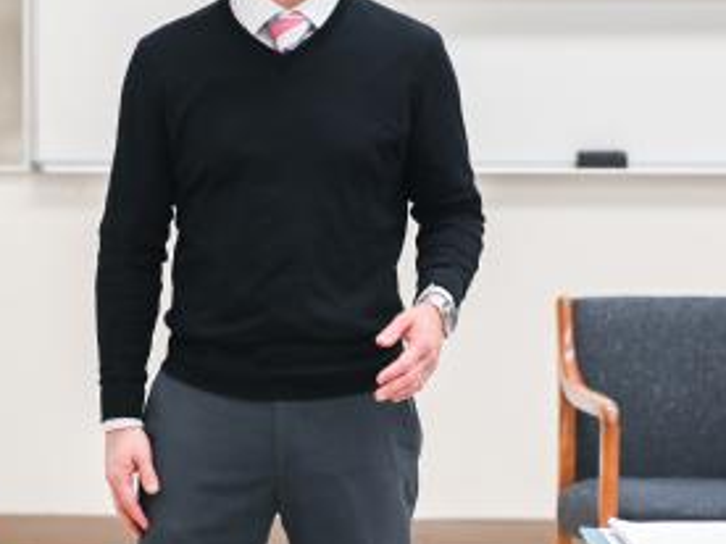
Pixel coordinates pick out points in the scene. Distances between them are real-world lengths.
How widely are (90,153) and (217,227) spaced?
2.78 meters

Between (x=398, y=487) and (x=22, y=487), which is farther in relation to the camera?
(x=22, y=487)

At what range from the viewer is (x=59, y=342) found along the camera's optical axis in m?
6.31

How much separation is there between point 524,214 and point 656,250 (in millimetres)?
346

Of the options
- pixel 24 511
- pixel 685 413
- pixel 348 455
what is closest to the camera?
pixel 348 455

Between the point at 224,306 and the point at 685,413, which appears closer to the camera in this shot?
the point at 224,306

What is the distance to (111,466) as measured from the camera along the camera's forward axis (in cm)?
350

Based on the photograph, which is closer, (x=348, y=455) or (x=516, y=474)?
(x=348, y=455)

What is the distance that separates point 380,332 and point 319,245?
5.9 inches

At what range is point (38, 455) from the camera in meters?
6.33

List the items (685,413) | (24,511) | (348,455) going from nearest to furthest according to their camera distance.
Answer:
(348,455)
(685,413)
(24,511)

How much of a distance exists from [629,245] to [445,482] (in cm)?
76

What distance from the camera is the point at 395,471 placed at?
3479 millimetres

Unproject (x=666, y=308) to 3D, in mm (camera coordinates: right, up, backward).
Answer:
(662, -81, -5474)

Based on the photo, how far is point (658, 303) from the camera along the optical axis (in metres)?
5.48

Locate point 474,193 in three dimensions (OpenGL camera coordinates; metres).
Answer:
(0.16, 0.11, -3.63)

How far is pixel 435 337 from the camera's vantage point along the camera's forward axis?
341 cm

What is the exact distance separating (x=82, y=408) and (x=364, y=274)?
9.57 ft

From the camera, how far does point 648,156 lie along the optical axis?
626cm

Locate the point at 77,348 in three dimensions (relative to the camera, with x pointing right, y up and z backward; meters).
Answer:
(-0.73, -0.19, -6.30)

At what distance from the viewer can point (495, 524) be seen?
642cm

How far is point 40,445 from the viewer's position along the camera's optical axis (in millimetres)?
6329

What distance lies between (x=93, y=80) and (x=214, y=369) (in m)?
2.82
